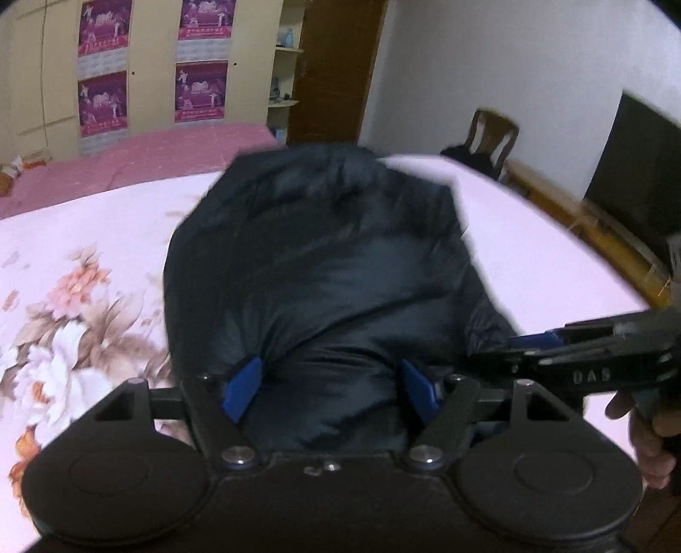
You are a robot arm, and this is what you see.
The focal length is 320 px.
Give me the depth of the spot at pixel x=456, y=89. approx. 2.01 m
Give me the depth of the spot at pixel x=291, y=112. approx. 2.45 m
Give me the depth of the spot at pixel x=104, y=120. approx. 1.38 m
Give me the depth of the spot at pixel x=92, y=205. approx. 0.41 m
